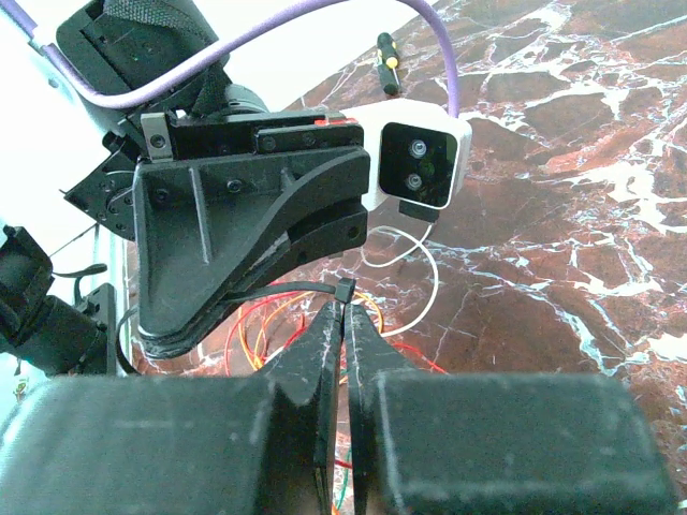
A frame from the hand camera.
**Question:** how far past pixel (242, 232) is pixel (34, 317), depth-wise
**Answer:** about 20.7 cm

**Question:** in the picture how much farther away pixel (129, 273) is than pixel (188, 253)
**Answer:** about 36.6 cm

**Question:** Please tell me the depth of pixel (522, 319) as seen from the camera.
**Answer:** about 25.6 cm

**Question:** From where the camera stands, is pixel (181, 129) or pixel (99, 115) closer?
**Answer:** pixel (181, 129)

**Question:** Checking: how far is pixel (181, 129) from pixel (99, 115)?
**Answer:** about 8.7 cm

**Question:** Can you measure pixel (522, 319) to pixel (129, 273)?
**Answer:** about 45.8 cm

